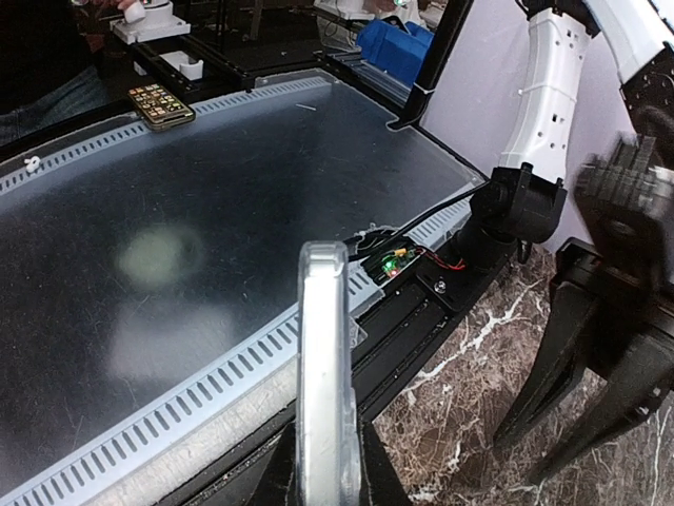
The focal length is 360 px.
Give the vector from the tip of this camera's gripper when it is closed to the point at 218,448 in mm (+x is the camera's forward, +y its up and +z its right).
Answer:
(150, -98, -84)

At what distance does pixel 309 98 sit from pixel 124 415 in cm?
56.5

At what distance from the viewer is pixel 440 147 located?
2.031 ft

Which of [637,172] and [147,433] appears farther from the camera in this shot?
[147,433]

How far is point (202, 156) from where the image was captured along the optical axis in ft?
1.45

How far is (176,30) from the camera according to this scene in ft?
2.07

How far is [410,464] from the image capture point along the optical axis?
0.27 metres

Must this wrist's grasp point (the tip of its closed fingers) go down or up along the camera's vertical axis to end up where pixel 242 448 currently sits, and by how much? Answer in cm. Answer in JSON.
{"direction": "down", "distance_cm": 10.0}

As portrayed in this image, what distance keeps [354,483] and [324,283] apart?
0.140 feet

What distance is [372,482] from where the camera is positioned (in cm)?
6.4

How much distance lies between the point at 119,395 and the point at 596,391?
537 millimetres

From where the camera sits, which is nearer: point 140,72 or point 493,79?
point 493,79

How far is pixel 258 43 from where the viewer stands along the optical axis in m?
2.65

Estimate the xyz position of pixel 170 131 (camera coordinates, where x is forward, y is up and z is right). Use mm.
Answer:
(463, 175, -224)

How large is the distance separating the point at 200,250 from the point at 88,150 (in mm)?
245

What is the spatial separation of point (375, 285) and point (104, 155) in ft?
1.26

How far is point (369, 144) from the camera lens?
0.55 m

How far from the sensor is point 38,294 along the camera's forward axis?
0.889 ft

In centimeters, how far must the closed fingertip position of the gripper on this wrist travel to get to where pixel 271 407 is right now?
20.2

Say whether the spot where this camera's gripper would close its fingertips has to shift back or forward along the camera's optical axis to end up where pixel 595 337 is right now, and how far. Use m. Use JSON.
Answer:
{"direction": "forward", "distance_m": 0.048}

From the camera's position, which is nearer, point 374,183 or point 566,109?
point 566,109

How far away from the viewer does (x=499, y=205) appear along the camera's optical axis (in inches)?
13.19

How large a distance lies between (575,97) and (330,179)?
32.2cm

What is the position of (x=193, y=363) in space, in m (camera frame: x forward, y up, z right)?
(0.281, -0.092, -0.113)

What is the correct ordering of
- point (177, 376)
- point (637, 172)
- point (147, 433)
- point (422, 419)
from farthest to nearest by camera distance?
point (422, 419), point (177, 376), point (147, 433), point (637, 172)

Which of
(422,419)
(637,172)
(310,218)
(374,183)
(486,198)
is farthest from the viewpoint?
(374,183)

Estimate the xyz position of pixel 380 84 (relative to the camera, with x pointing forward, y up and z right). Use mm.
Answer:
(696, 354, 113)
